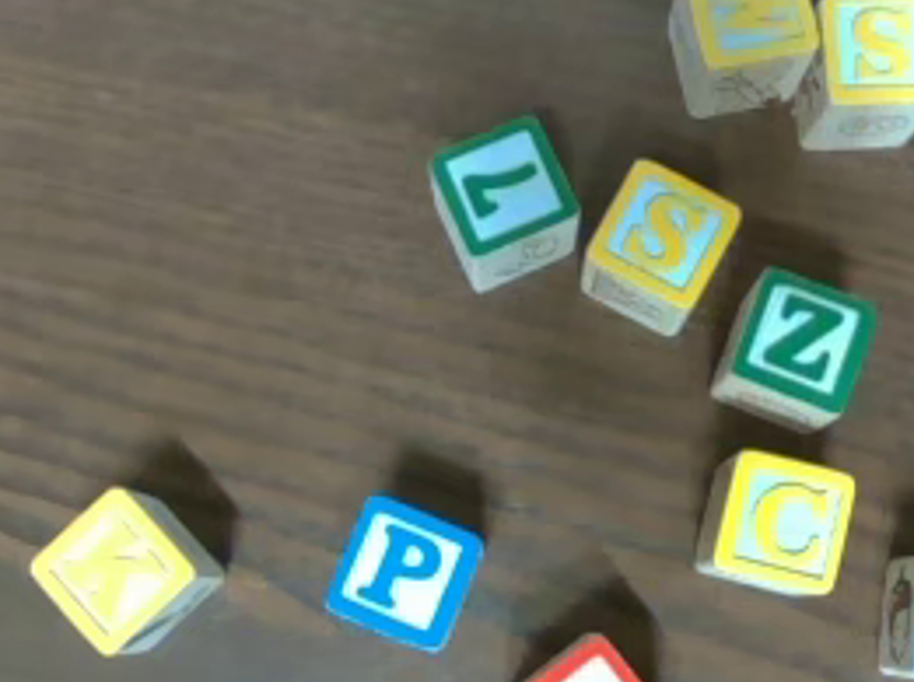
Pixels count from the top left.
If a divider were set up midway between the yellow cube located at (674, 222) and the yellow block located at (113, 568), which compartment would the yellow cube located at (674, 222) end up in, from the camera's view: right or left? right
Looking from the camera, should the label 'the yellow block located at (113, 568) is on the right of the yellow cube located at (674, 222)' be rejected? yes
